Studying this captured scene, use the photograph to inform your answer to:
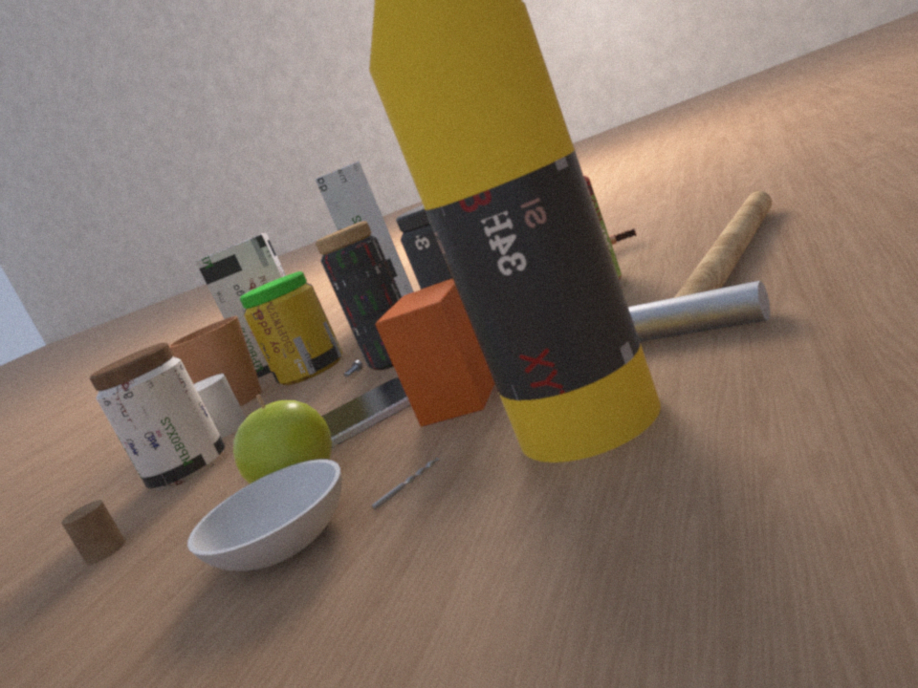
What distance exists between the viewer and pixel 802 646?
0.22m

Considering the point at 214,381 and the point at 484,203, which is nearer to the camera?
the point at 484,203

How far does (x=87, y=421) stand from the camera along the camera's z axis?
1.16 metres

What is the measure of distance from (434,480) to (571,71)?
3.22 meters

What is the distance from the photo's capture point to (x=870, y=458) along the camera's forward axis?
0.29 metres

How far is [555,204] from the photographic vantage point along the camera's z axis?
0.36 metres

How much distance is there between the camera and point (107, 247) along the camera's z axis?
4630 mm

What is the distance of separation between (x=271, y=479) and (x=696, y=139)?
4.625 ft

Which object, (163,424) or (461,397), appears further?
(163,424)

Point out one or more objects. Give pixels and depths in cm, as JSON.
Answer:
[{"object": "box", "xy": [436, 354], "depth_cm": 51.1}, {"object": "jar", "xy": [360, 286], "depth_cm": 70.6}]

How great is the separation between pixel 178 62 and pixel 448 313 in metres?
4.09

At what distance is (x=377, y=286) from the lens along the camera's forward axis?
71.1 centimetres

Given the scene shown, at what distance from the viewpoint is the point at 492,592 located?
1.008ft

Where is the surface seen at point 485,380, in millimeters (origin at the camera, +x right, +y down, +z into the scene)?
(20, 28, 541)

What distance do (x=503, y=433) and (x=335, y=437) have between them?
0.17 m

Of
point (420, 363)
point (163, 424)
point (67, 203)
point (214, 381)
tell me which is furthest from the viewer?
point (67, 203)

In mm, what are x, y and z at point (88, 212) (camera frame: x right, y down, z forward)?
(-2392, -849, 4570)

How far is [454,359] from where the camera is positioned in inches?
20.04
